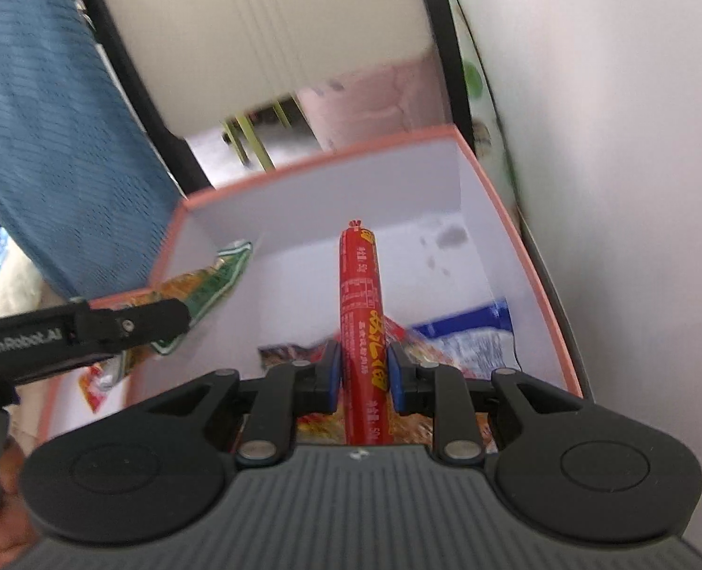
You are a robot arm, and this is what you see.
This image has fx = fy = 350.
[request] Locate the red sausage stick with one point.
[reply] x=361, y=295
